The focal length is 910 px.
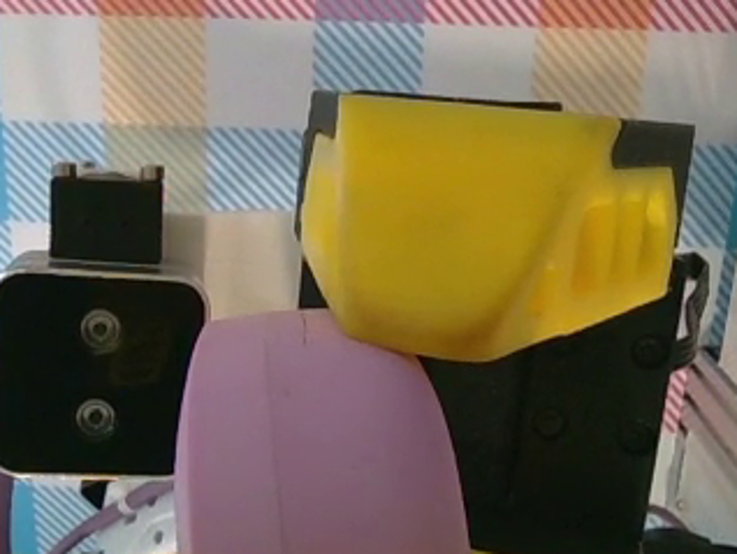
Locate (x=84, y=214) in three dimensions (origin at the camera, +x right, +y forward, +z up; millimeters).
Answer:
(-57, 179, 13)

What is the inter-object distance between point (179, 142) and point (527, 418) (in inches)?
24.83

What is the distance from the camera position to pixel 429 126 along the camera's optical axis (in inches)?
4.22

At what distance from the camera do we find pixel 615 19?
2.369 feet

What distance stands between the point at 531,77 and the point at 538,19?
1.76 inches

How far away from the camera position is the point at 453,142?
10.6 centimetres

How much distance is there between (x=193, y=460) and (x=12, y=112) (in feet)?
2.426

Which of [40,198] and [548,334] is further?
[40,198]

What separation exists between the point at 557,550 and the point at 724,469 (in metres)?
0.618

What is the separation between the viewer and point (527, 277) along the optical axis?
3.81 inches

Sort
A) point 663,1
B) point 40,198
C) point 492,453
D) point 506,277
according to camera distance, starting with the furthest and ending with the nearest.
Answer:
point 40,198 > point 663,1 > point 492,453 > point 506,277

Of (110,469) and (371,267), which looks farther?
(110,469)

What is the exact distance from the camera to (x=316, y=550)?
0.257ft

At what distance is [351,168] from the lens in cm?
10.6

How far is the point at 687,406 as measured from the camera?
2.663 feet

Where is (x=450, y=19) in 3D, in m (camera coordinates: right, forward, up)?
(0.064, 0.723, 0.202)

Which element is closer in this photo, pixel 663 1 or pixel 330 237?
pixel 330 237

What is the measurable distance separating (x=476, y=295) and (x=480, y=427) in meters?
0.077

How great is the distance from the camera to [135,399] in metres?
0.174

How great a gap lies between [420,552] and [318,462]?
1.2cm

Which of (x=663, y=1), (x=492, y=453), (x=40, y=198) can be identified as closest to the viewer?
(x=492, y=453)

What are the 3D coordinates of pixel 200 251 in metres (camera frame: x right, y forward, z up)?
(-0.035, 0.186, 0.005)

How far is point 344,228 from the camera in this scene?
0.101 meters
